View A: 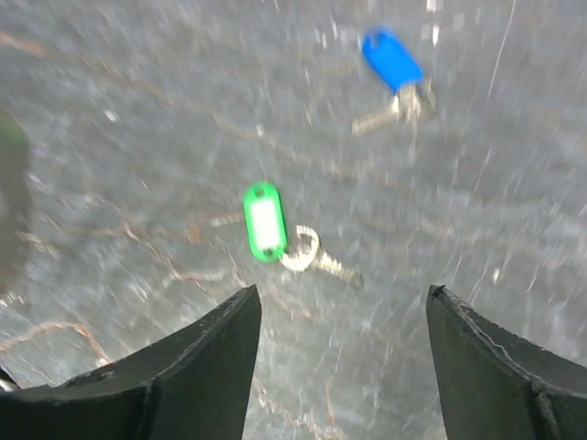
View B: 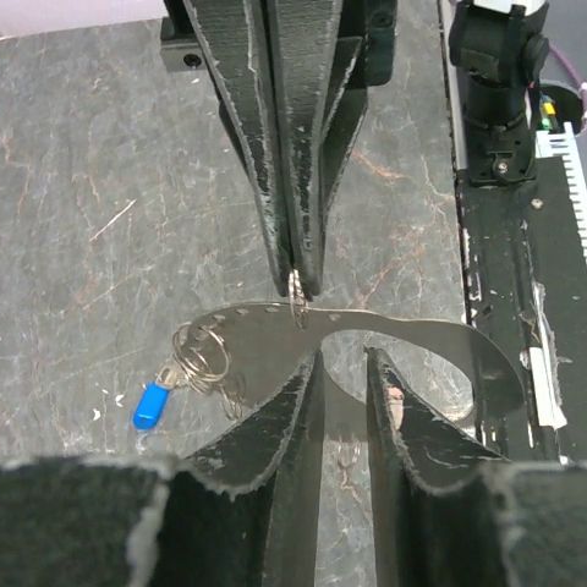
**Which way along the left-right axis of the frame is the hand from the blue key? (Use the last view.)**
right

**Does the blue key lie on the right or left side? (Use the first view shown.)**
right

